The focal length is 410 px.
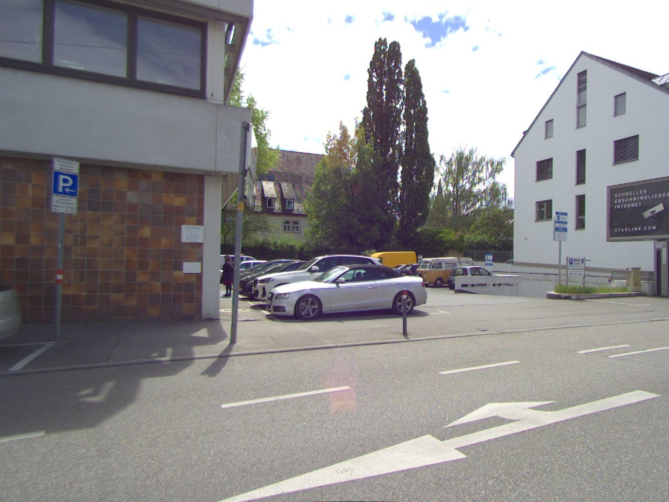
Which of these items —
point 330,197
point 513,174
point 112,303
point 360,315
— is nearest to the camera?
point 112,303

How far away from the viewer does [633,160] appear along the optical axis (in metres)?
25.8

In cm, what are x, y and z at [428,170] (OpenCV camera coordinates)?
(1143, -941, 4942)

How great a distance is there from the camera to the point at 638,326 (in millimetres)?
9151

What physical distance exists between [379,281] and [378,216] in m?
34.1

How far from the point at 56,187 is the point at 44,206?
5.23 feet

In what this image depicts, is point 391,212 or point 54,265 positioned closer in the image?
point 54,265

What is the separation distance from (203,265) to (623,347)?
891cm

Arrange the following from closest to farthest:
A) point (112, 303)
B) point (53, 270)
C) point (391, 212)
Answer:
1. point (53, 270)
2. point (112, 303)
3. point (391, 212)

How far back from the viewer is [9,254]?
8.91 m

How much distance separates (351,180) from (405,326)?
3567 centimetres

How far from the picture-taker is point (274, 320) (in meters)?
10.0

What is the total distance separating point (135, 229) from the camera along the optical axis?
9.68 meters

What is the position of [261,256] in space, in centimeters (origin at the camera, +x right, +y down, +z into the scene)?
(-723, 55, 4152)

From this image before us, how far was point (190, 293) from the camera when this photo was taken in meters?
10.1

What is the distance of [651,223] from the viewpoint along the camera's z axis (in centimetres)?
1888

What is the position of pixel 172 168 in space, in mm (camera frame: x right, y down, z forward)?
(-3805, -1863, 9965)

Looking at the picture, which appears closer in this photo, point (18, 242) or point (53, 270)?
point (53, 270)

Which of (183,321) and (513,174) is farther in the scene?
(513,174)

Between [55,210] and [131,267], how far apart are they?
211 cm

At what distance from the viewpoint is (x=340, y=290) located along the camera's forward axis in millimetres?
10783

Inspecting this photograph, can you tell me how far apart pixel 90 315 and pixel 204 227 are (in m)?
3.04

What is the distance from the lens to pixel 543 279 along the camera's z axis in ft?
105
